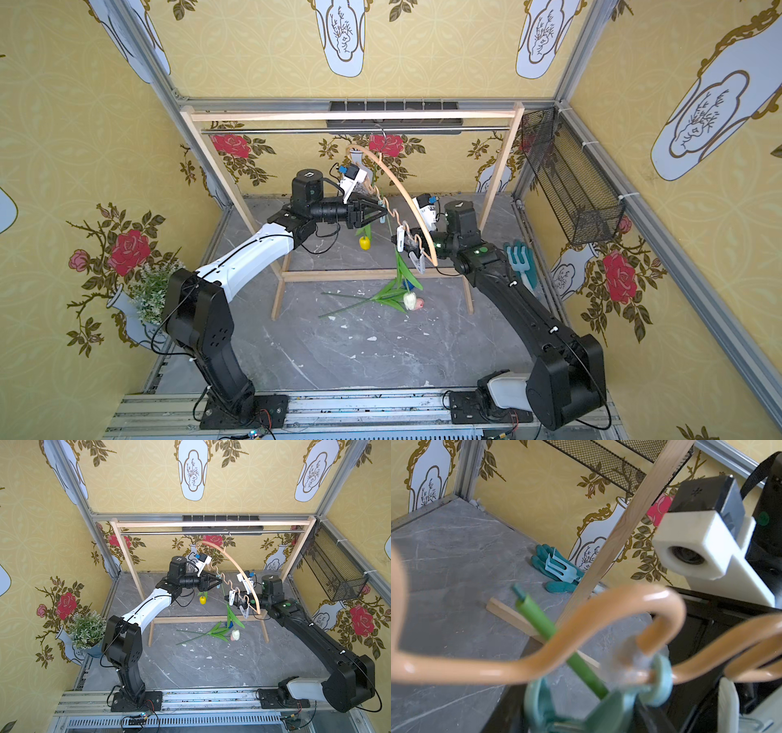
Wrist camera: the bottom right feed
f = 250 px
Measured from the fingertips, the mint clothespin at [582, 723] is 0.4 inches away.
